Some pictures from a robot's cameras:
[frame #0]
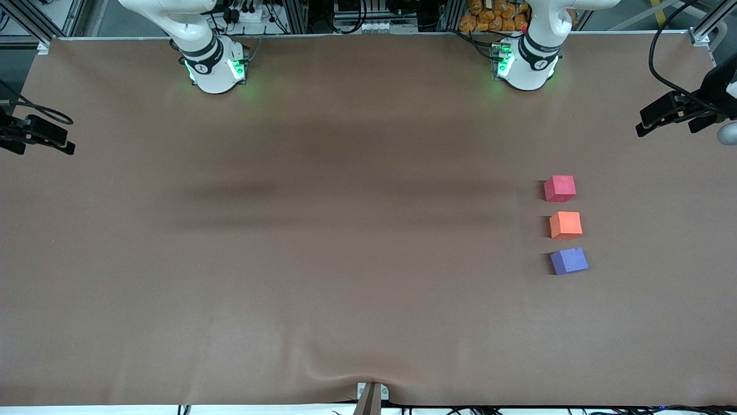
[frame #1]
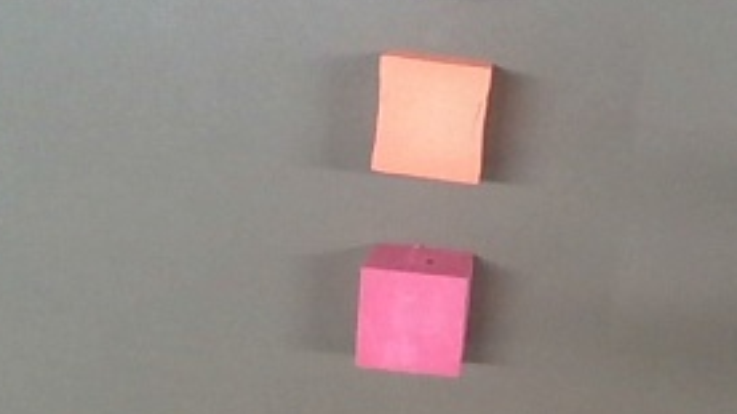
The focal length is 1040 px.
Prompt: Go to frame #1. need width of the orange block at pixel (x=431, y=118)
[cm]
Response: 5.9 cm

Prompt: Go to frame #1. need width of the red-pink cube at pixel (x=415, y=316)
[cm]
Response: 6.1 cm

